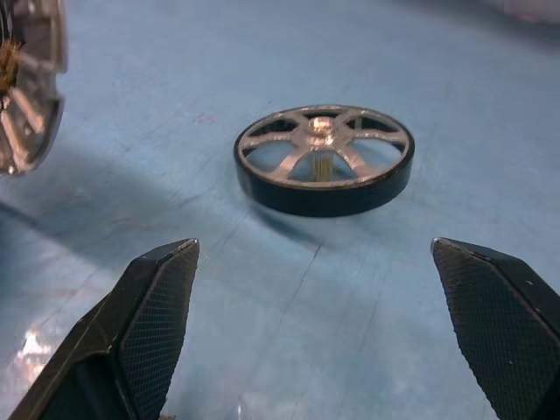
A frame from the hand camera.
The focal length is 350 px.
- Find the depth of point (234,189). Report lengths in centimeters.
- 18.4 centimeters
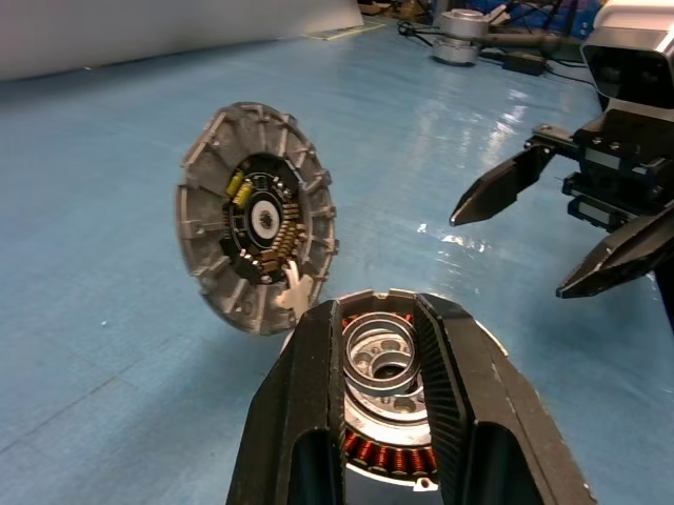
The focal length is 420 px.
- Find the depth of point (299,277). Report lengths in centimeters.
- 18.4 centimeters
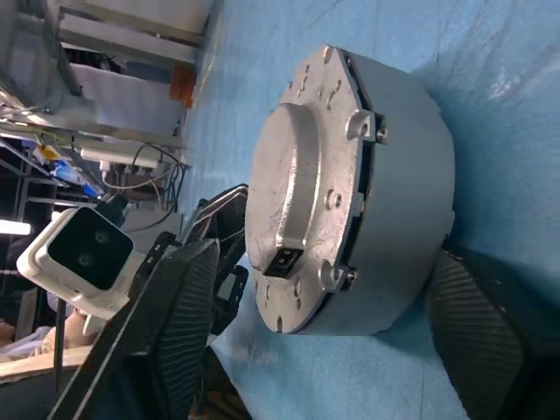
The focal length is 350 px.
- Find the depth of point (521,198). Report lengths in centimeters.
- 8.3 centimeters
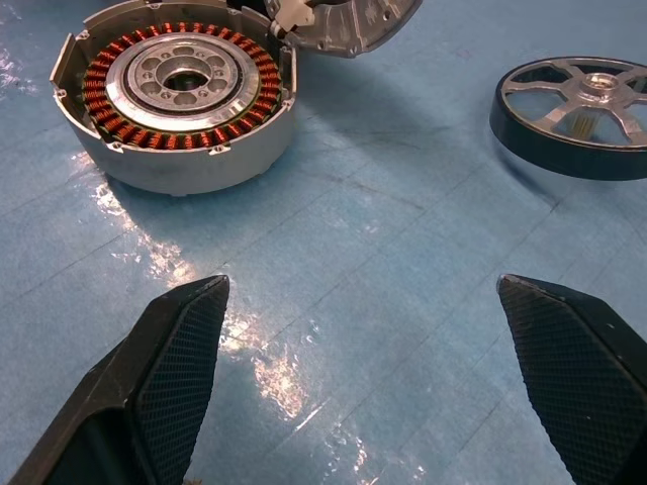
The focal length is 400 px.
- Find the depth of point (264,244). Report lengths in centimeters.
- 16.3 centimeters
